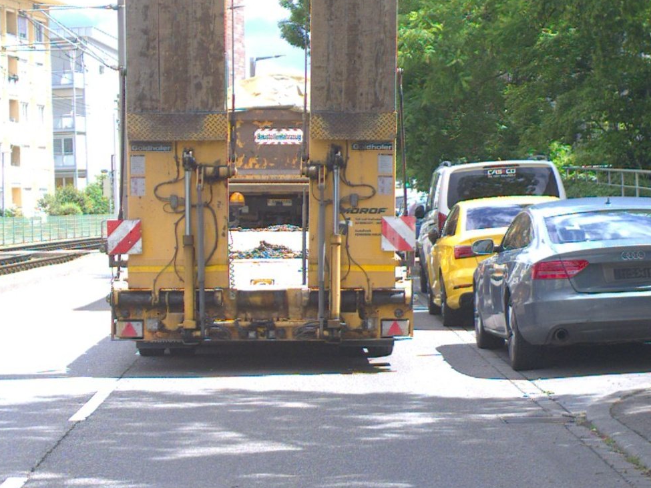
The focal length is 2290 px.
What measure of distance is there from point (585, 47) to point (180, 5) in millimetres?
21563

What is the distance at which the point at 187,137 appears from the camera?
18.5 m

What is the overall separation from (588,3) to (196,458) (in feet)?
80.9

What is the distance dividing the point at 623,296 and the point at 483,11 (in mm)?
22471

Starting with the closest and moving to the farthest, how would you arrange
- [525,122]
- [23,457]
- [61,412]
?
[23,457], [61,412], [525,122]

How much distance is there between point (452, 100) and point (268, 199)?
33.4 ft

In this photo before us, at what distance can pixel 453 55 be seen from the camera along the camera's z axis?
39181 mm

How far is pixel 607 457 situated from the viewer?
12823mm

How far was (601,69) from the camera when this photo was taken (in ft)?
131

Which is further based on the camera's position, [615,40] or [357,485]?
[615,40]

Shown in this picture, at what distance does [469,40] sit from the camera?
1557 inches

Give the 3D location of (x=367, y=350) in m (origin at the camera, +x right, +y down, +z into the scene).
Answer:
(0.37, 0.94, 20.22)

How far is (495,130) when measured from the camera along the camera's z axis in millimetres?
42629

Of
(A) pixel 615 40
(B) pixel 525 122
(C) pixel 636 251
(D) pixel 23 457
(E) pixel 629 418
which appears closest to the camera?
(D) pixel 23 457

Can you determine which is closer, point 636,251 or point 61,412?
point 61,412

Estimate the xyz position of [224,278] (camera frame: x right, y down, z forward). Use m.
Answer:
(-0.82, 0.27, 18.59)

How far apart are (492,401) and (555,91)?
23773 millimetres

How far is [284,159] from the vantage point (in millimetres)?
29716

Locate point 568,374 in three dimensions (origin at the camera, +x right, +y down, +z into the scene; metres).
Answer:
(1.97, 1.05, 18.60)

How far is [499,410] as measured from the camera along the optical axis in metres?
15.8

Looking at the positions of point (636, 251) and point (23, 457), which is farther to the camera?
point (636, 251)

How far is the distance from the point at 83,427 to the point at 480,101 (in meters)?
28.5

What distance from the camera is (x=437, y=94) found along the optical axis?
43.1m
